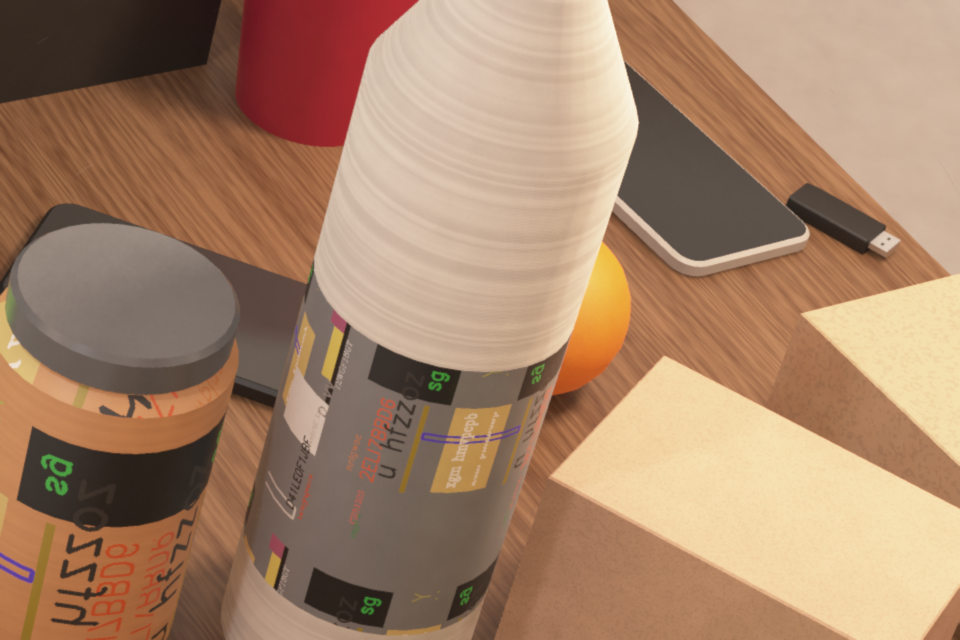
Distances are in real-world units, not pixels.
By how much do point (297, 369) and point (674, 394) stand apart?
160 millimetres

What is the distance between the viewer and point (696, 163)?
146.6 centimetres

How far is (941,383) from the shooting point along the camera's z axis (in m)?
1.286

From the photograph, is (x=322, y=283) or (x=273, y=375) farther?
(x=273, y=375)

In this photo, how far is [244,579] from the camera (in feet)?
3.736

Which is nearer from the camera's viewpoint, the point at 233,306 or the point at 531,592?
the point at 233,306

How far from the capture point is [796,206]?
146.2 centimetres

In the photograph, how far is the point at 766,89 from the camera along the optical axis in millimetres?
3210

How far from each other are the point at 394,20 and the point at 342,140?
6.7cm

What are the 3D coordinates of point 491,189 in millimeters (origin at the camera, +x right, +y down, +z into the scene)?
(4, -40, 1010)

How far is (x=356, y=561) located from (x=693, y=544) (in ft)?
0.374

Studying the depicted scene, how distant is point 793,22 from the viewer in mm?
3329

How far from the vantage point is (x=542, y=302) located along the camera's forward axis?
104.5 centimetres

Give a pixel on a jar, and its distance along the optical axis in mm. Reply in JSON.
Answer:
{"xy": [107, 428], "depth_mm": 1049}

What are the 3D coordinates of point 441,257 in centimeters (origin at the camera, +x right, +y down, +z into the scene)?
(-1.2, -1.9, 102.7)

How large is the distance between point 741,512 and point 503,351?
131mm

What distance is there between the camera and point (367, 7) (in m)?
1.367

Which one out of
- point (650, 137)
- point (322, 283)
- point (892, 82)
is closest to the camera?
point (322, 283)
